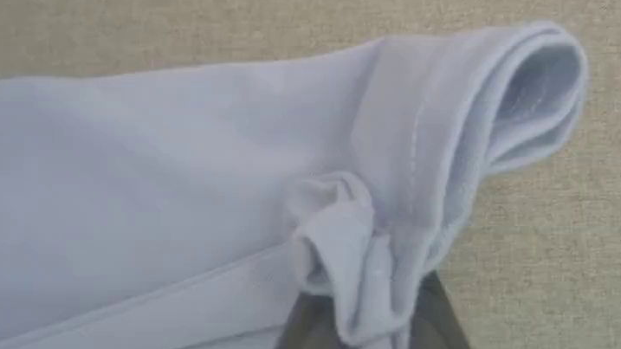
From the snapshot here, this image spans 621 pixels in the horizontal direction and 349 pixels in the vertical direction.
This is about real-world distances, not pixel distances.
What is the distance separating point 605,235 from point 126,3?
21.0cm

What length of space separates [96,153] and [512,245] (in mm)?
150

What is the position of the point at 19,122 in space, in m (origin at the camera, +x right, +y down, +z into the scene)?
(-0.103, -0.018, 0.162)

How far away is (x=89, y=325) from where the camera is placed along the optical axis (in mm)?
143

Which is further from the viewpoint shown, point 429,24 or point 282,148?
point 429,24

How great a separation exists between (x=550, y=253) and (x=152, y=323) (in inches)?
5.48

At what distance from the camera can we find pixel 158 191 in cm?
15.1

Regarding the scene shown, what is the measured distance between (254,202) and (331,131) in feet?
0.118

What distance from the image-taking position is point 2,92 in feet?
0.540

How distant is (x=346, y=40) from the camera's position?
0.172 m

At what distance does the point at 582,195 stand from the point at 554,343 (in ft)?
0.180

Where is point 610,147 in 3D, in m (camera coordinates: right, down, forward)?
(0.115, -0.010, 0.152)

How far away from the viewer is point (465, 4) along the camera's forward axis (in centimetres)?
17.2

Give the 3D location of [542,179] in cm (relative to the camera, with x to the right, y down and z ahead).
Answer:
(8.7, 0.2, 15.1)

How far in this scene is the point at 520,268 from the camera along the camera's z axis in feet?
0.476

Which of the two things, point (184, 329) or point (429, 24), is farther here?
point (429, 24)

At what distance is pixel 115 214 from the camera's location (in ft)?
0.500

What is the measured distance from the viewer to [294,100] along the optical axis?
152mm

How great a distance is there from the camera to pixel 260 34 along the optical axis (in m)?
0.175

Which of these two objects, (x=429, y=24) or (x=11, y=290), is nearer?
(x=11, y=290)
